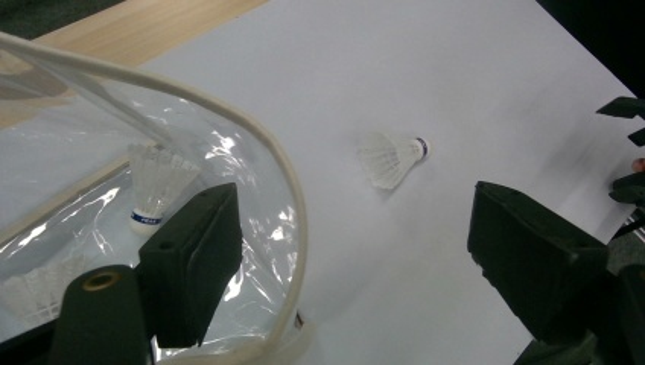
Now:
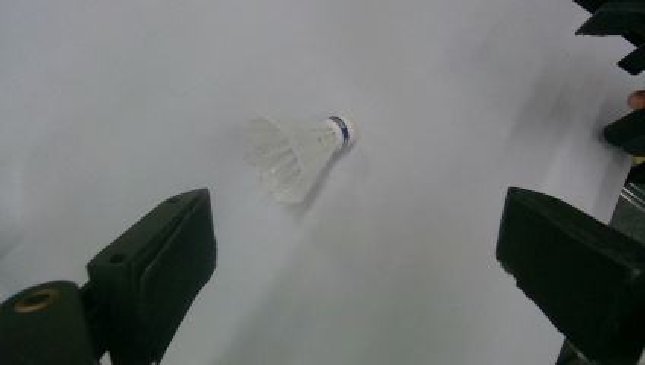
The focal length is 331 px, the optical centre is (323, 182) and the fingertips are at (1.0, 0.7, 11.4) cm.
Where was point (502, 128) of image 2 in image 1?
[535, 166]
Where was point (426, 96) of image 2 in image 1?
[483, 134]
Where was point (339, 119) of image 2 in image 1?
[423, 141]
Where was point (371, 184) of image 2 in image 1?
[435, 187]
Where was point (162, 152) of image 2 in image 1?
[304, 142]
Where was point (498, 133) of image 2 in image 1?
[530, 169]
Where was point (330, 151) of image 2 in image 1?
[413, 160]
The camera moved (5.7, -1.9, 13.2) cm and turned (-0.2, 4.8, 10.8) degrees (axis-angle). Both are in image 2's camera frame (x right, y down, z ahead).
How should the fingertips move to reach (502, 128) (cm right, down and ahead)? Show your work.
In image 1: (535, 166)
Lens distortion: small, but there's too little parallax to triangulate reliably
Depth ≈ 30.6 cm
Right of the camera ≈ 16.7 cm
Down from the camera ≈ -5.0 cm
From the fingertips = (right, down, depth) - fingertips = (16.7, -5.0, 30.6) - (1.0, 0.7, 11.4) = (15.7, -5.7, 19.2) cm
Would closing now pinch that exact spot? no
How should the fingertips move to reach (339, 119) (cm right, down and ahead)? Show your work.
In image 1: (423, 141)
Lens distortion: small
Corrected for the turn = (423, 141) rotated by (0.2, -4.8, -10.8) degrees = (384, 126)
Parallax in x = 384 - 339 = 45 px
Pixels from centre = 384 - 323 = 61 px
Depth = (focal length * move right - pixels from centre * move ahead) / parallax = (331 * 5.7 - 61 * 13.2) / 45 = (1886.7 - 805.2) / 45 = 1081.5 / 45 = 24.0 cm
Right of the camera = (x - centre x) * depth / focal length = (339 - 323) * 24.0 / 331 = 1.2 cm
Down from the camera = (y - centre y) * depth / focal length = (119 - 182) * 24.0 / 331 = -4.6 cm
From the fingertips = (right, down, depth) - fingertips = (1.2, -4.6, 24.0) - (1.0, 0.7, 11.4) = (0.2, -5.3, 12.6) cm
Would closing now pinch that exact spot? no
